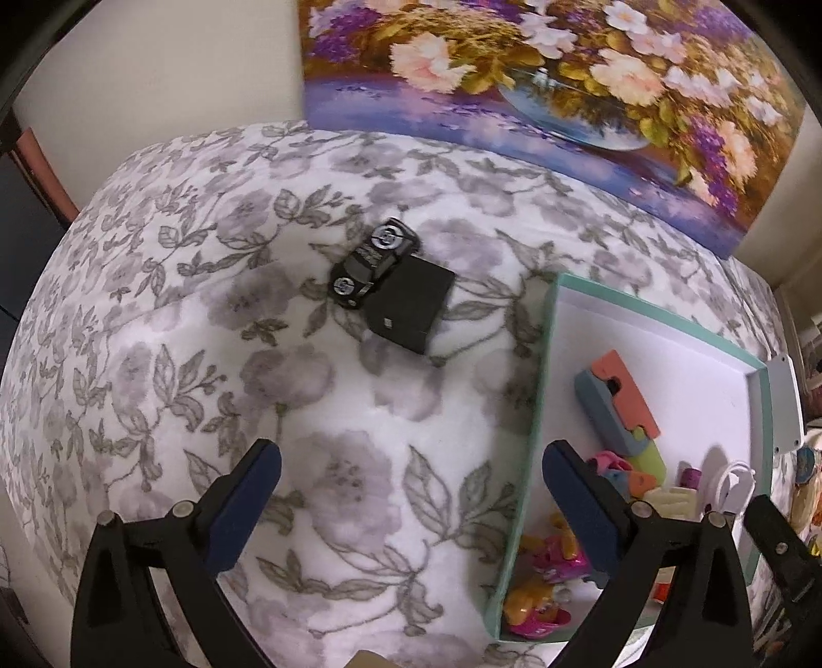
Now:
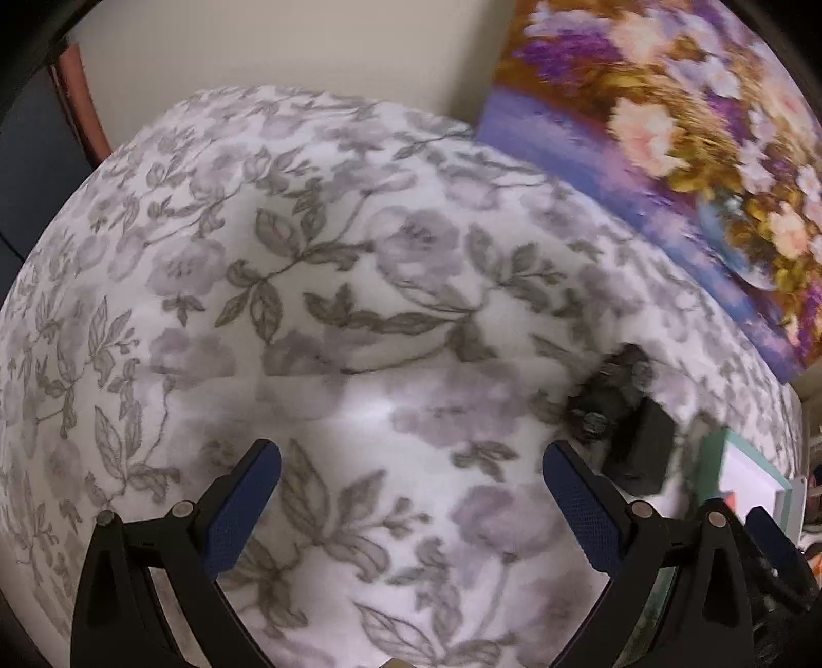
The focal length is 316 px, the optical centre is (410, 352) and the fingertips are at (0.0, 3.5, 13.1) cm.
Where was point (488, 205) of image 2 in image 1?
[300, 171]
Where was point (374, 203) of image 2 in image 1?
[223, 199]
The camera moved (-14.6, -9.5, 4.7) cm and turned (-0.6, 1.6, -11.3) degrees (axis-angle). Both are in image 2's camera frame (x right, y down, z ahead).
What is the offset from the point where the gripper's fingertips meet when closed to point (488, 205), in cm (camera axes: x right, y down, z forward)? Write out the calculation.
Match in image 1: (300, 171)
Lens distortion: too large to triangulate
Estimated depth ≈ 22.8 cm
Right of the camera ≈ 6.3 cm
Down from the camera ≈ -11.8 cm
Offset = (right, down, depth) - fingertips = (6.3, -11.8, 22.8) - (0.0, 3.5, 13.1) = (6.3, -15.3, 9.7) cm
Between the fingers? no
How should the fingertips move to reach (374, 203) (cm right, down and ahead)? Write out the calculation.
Match in image 1: (223, 199)
Lens distortion: too large to triangulate
Estimated depth ≈ 21.5 cm
Right of the camera ≈ -2.7 cm
Down from the camera ≈ -11.1 cm
Offset = (right, down, depth) - fingertips = (-2.7, -11.1, 21.5) - (0.0, 3.5, 13.1) = (-2.7, -14.6, 8.4) cm
Between the fingers? no
